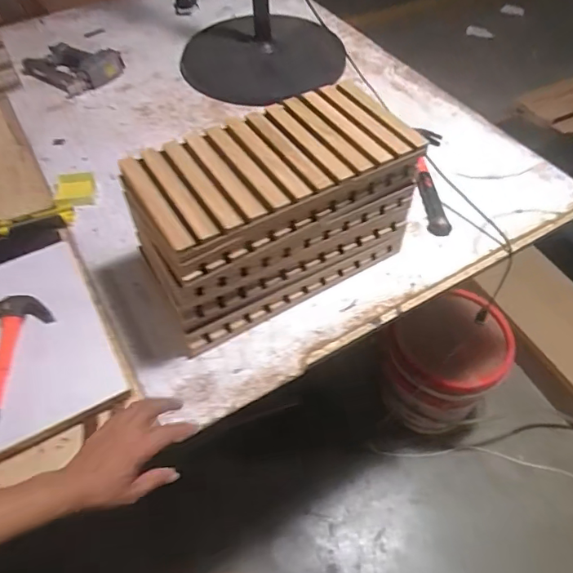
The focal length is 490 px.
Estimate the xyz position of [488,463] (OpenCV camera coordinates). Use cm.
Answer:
(54.2, 47.4, 132.7)

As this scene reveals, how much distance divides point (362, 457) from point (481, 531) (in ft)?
1.112

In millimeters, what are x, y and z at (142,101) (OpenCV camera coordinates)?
(-292, -375, 1002)

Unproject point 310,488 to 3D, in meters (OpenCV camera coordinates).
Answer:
(0.066, 0.554, 1.356)

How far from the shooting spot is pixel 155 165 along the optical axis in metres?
0.629

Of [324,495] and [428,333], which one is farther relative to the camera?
[324,495]

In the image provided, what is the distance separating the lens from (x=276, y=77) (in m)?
1.089

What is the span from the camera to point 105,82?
1016 mm

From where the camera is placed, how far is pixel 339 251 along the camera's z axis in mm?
700

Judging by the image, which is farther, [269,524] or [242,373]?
[269,524]

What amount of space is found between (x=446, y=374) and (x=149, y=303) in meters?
0.743

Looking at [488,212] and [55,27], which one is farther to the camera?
[55,27]

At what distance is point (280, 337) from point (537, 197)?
517 millimetres

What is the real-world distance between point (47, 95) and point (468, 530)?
1.410m

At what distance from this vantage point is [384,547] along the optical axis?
4.049 feet

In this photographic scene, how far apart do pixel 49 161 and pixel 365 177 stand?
61.6 centimetres

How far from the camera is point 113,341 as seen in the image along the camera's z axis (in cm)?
68.0

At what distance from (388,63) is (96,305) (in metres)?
0.838

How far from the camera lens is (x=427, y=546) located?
123.4cm

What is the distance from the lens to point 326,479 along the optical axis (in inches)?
53.67

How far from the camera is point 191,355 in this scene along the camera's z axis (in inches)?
26.33

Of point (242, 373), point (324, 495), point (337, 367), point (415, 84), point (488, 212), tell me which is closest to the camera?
point (242, 373)

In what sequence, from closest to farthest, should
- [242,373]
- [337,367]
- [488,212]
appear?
[242,373] < [488,212] < [337,367]
